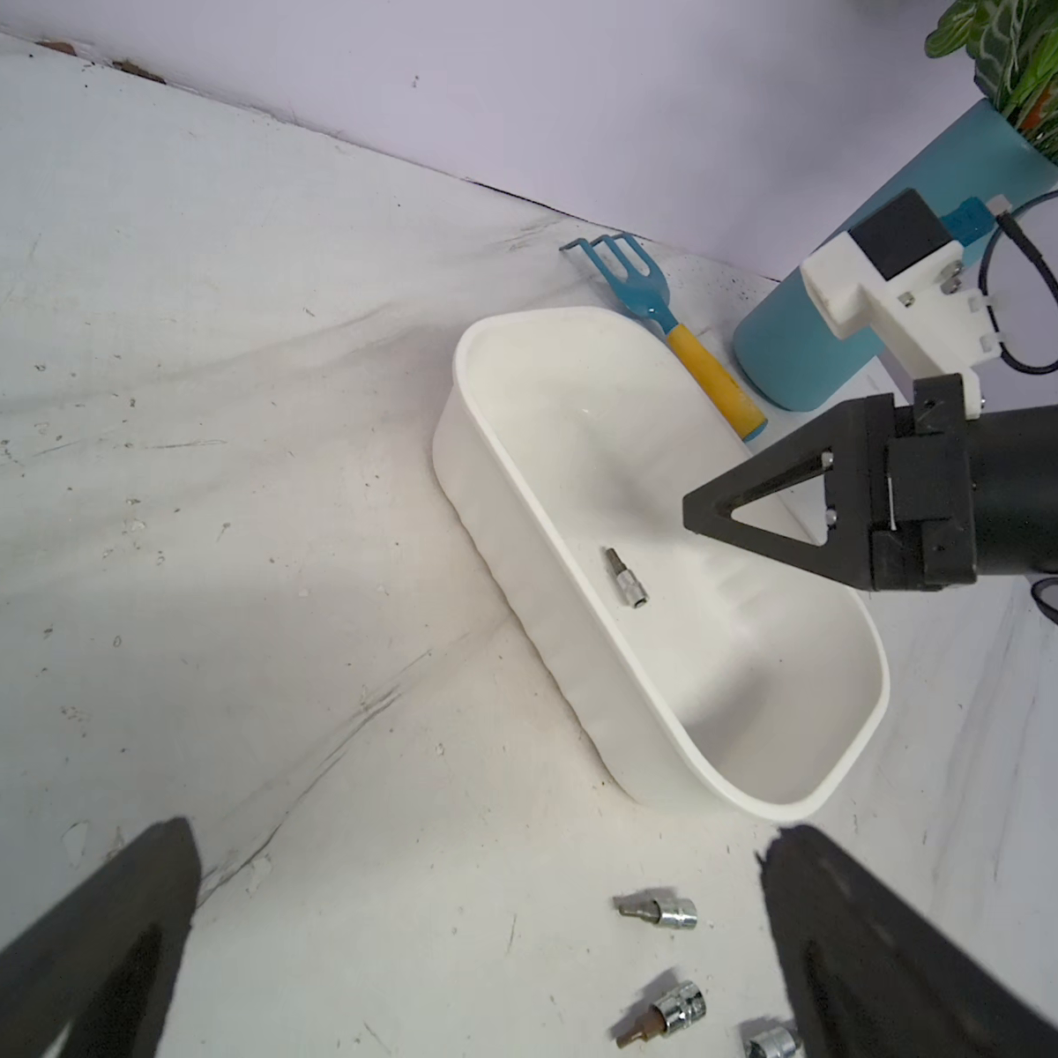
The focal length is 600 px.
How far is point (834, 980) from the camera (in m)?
0.081
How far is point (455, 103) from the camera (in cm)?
43.5
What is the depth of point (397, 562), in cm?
28.0
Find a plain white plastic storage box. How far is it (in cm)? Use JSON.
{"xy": [729, 685], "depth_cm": 32.9}
